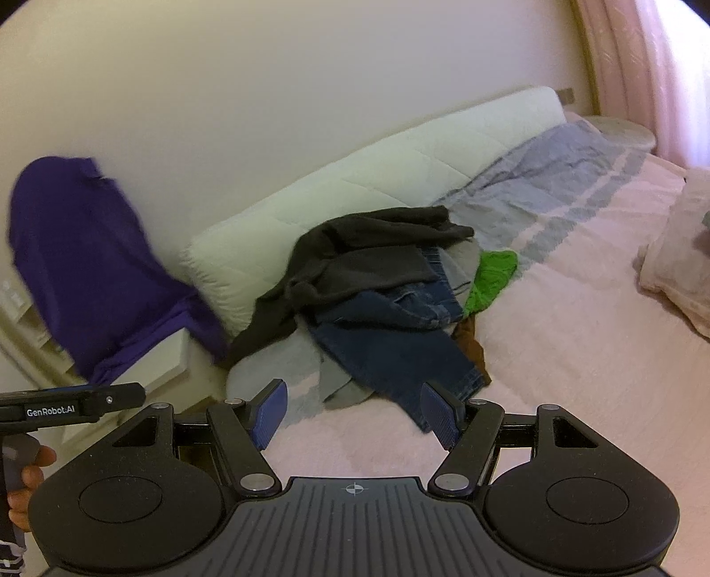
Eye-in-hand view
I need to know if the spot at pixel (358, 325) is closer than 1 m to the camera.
yes
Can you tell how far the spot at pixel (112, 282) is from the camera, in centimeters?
Maybe 79.6 cm.
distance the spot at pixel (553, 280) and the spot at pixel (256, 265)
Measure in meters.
0.751 m or so.
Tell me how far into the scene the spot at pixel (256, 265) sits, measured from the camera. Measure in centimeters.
Maybe 86.0 cm.
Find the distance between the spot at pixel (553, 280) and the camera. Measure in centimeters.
Maybe 62.6 cm.
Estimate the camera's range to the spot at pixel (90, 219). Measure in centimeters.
I'd estimate 71.1 cm.
